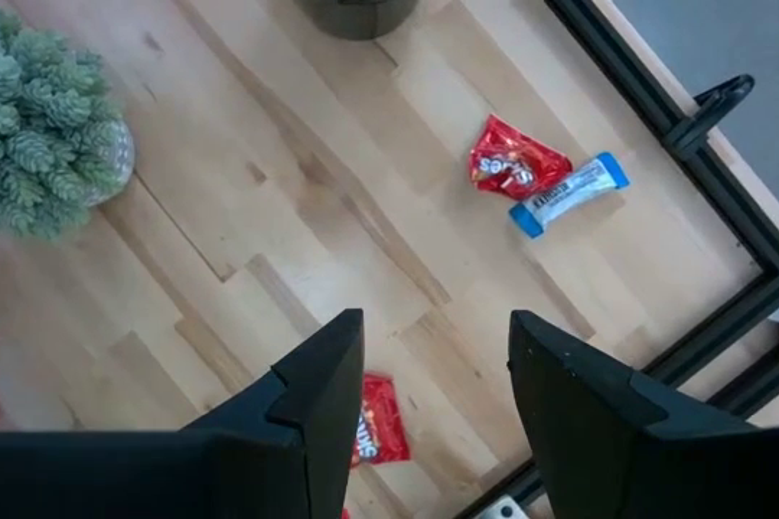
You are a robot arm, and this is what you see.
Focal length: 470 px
1. Is the pointing axis of your fingers within 2 in of the red candy at <518, 167>?
A: Yes
B: No
B
2. What's the remaining forward stroke to the red candy at <518, 167>?
A: 11.0 in
B: 16.0 in
C: 23.2 in
A
